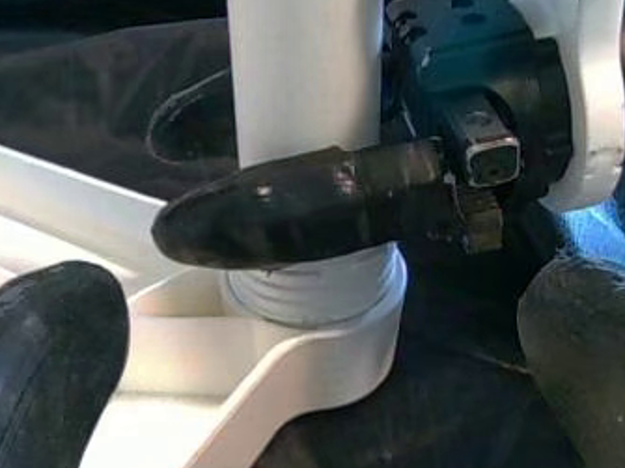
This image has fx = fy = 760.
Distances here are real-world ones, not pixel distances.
The distance of the spot at pixel (459, 398) from the spot at pixel (422, 196) is about 0.093 metres.
The spot at pixel (472, 101) lies at a distance from the spot at pixel (13, 414) of about 0.140 metres.
Of the spot at pixel (13, 414) and the spot at pixel (204, 224), the one in front from the camera's view is the spot at pixel (13, 414).
The camera sees the spot at pixel (472, 101) at a depth of 0.182 metres.
